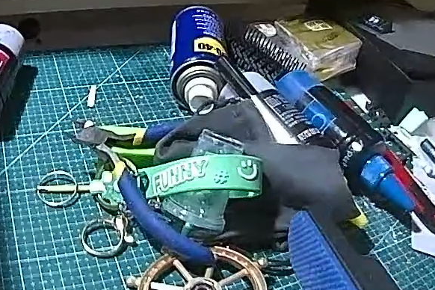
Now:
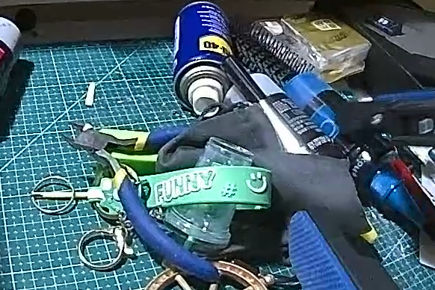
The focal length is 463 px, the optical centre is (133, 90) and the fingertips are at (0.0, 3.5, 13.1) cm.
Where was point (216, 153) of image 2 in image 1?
[209, 144]
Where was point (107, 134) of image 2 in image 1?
[107, 130]
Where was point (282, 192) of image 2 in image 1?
[272, 179]
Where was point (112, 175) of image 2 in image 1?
[112, 168]
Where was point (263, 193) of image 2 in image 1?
[254, 180]
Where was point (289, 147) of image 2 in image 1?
[280, 138]
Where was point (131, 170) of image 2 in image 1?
[129, 163]
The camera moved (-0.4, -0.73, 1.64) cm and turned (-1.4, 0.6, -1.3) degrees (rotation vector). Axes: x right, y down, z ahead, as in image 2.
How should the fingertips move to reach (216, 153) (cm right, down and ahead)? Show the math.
In image 1: (209, 144)
Lens distortion: small
Corrected for the turn = (209, 144) rotated by (1.4, -0.6, 1.3) degrees = (203, 134)
Disparity in y = 134 − 153 = -19 px
Pixels from centre = 134 − 90 = 44 px
Depth = (focal length × move down − pixels from centre × move ahead) / disparity = (463 × (-0.73) − 44 × 1.64) / (-19) = (-337.99 − 72.16) / (-19) = -410.15 / (-19) = 21.6 cm
Right of the camera = (x − centre x) × depth / focal length = (216 − 133) × 21.6 / 463 = 3.9 cm
Down from the camera = (y − centre y) × depth / focal length = (153 − 90) × 21.6 / 463 = 2.9 cm
From the fingertips = (right, down, depth) − fingertips = (3.9, 2.9, 21.6) − (0.0, 3.5, 13.1) = (3.9, -0.6, 8.5) cm
Between the fingers? no
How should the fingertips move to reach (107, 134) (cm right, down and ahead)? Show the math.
In image 1: (107, 130)
Lens distortion: small
Corrected for the turn = (107, 130) rotated by (1.4, -0.6, 1.3) degrees = (101, 118)
Disparity in y = 118 − 134 = -16 px
Pixels from centre = 118 − 90 = 28 px
Depth = (focal length × move down − pixels from centre × move ahead) / disparity = (463 × (-0.73) − 28 × 1.64) / (-16) = (-337.99 − 45.92) / (-16) = -383.91 / (-16) = 24.0 cm
Right of the camera = (x − centre x) × depth / focal length = (107 − 133) × 24.0 / 463 = -1.3 cm
Down from the camera = (y − centre y) × depth / focal length = (134 − 90) × 24.0 / 463 = 2.3 cm
From the fingertips = (right, down, depth) − fingertips = (-1.3, 2.3, 24.0) − (0.0, 3.5, 13.1) = (-1.3, -1.2, 10.9) cm
Between the fingers? no
